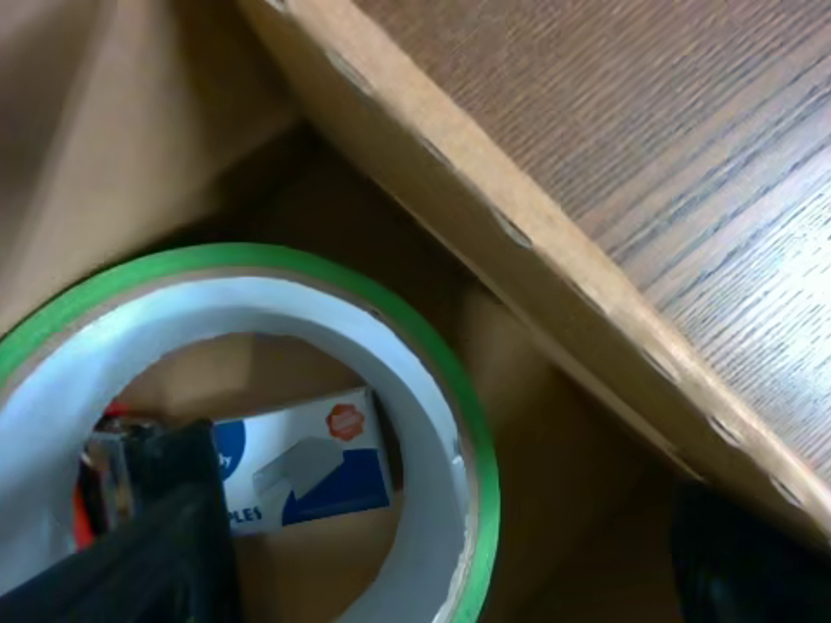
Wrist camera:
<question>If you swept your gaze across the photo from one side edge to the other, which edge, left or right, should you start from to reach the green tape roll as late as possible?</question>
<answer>right</answer>
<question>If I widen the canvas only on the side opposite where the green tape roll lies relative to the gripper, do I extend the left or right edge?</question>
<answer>right</answer>
